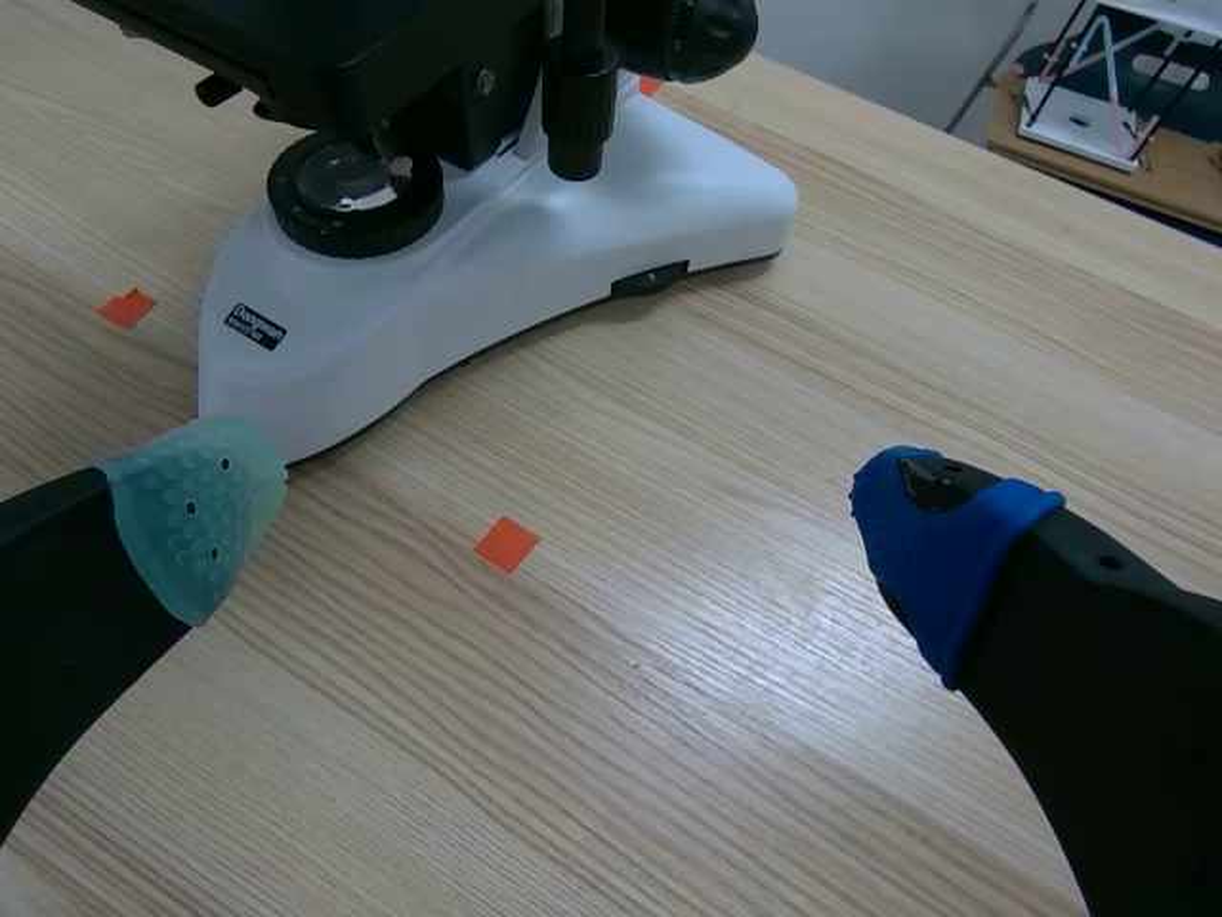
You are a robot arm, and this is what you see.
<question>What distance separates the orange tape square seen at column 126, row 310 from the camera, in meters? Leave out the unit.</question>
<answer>0.345</answer>
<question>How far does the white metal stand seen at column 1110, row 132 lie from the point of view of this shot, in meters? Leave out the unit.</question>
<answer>1.003</answer>
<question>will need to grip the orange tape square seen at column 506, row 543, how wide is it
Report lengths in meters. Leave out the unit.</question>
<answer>0.019</answer>
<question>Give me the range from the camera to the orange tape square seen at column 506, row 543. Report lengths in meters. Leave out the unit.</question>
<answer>0.306</answer>
